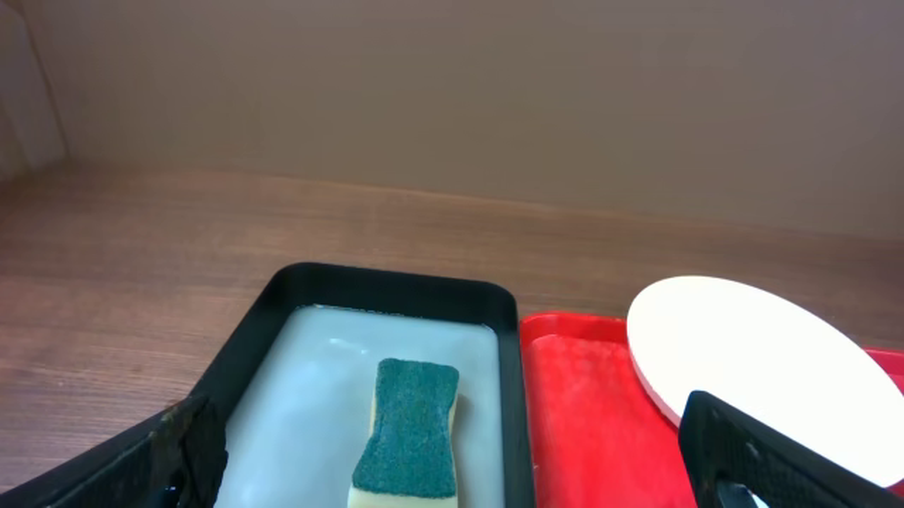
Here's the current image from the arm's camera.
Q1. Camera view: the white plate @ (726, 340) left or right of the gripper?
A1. Measured against the claw, the white plate @ (726, 340) lies right.

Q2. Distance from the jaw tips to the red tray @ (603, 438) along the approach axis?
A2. The remaining forward travel before the fingers are even with the red tray @ (603, 438) is 14.5cm.

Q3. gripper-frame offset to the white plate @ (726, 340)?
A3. In the end effector's own frame, reaching the white plate @ (726, 340) takes a move of 22.6cm right, 15.7cm down and 23.7cm forward.

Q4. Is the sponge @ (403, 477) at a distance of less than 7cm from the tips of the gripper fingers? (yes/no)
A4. No

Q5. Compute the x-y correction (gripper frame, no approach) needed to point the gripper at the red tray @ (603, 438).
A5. To center the red tray @ (603, 438) on the tool axis, the gripper moves 9.9cm right and 16.6cm down.

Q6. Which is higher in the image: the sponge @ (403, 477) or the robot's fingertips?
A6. In the image, the robot's fingertips appear higher than the sponge @ (403, 477).

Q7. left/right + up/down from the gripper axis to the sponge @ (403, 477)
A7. To line the gripper up with the sponge @ (403, 477) in its own frame, it should move 2.5cm left and 13.0cm down.

